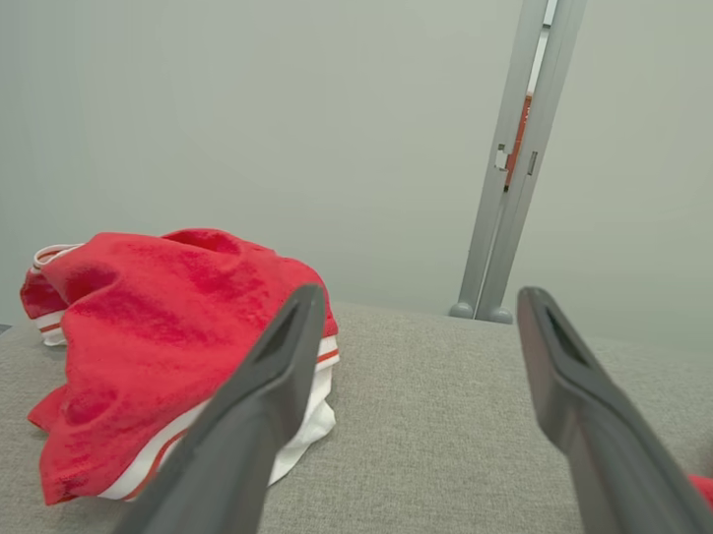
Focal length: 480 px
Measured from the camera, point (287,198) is 750 mm away.
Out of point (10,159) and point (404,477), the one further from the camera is point (10,159).
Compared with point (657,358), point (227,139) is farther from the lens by 279 mm.
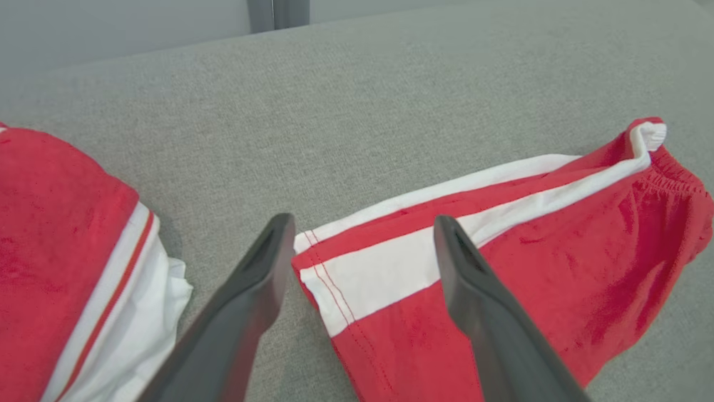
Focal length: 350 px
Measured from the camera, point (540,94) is 342 mm away.
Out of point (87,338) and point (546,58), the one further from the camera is point (546,58).
